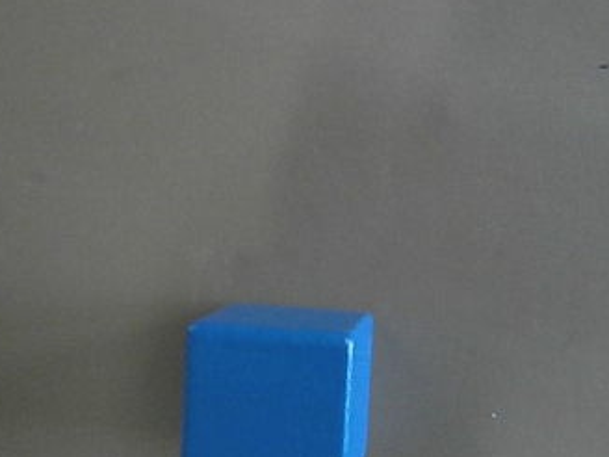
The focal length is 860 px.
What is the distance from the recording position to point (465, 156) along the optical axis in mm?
286

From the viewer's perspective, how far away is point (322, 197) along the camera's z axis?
296 mm

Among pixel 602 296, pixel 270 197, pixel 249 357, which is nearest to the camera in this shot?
pixel 249 357

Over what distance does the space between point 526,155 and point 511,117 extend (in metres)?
0.013

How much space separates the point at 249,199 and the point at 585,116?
0.384 ft

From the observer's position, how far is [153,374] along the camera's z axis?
310mm

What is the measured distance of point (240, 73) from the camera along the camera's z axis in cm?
30.0

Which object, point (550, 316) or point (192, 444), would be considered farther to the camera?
point (550, 316)

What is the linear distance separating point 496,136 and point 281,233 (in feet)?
0.265

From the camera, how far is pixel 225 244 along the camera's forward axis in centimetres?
30.3

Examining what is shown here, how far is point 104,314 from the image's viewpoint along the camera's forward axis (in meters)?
0.313

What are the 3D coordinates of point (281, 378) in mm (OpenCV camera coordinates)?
(-7, 43, 249)

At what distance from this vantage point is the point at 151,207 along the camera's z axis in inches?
12.14

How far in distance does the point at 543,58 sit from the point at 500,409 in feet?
0.388

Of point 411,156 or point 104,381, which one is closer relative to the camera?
point 411,156

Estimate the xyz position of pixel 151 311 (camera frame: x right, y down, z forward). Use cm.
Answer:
(-5.4, 2.9, 31.0)

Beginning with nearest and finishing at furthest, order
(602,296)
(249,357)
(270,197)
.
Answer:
(249,357), (602,296), (270,197)

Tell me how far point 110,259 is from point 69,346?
35mm

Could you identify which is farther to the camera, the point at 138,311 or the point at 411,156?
the point at 138,311

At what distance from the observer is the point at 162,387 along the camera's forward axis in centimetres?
31.0

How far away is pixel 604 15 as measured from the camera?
0.903 ft

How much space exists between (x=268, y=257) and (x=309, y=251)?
15 millimetres

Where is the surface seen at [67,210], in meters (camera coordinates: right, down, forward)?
(-0.085, -0.006, 0.315)
